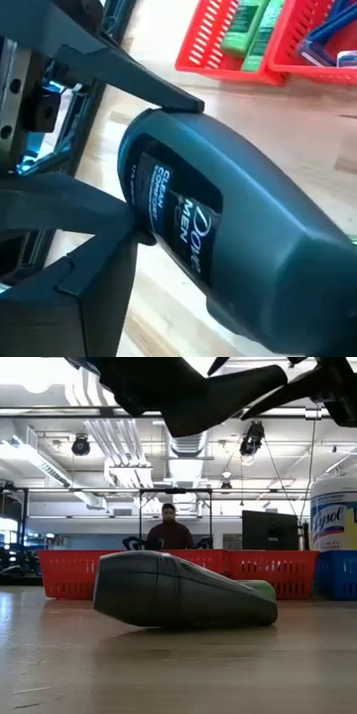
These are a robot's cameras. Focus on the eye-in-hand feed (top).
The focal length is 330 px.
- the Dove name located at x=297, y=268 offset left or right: Right 1.1 centimetres.
